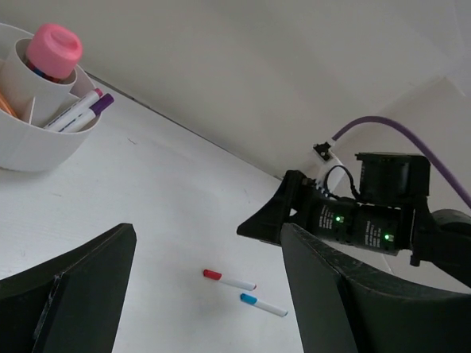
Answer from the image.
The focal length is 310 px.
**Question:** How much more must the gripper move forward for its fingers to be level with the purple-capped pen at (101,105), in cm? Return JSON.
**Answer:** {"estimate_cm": 23.6}

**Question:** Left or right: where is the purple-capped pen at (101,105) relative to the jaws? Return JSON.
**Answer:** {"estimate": "left"}

